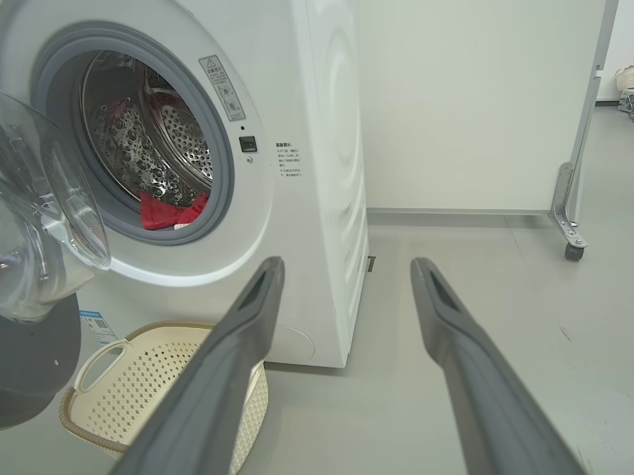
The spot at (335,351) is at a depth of 55.3 cm.
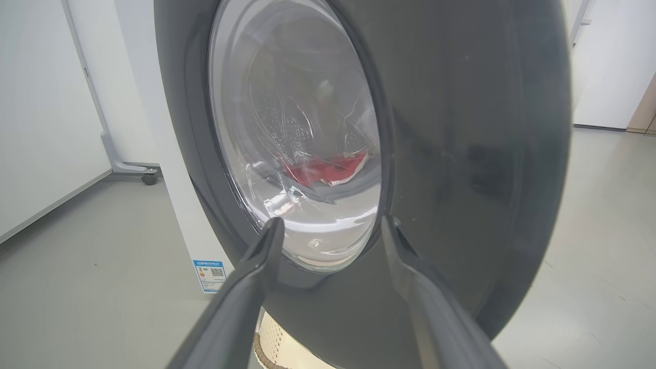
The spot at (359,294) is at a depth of 18.5 cm.
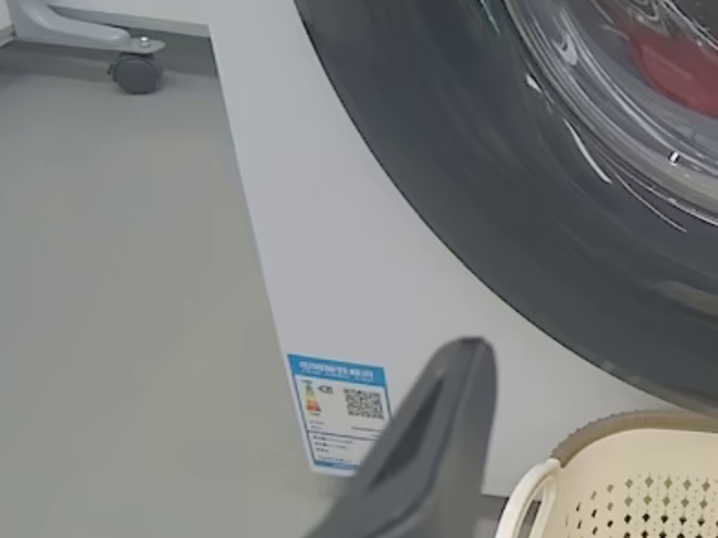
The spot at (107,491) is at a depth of 69.4 cm.
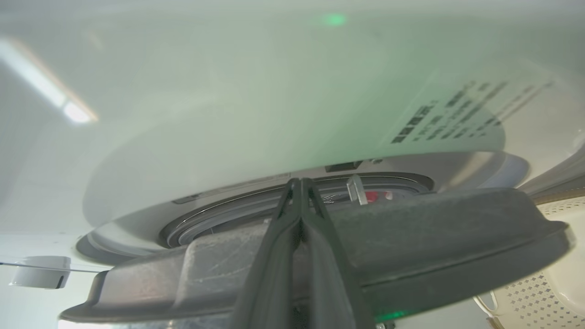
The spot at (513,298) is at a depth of 36.9 cm.
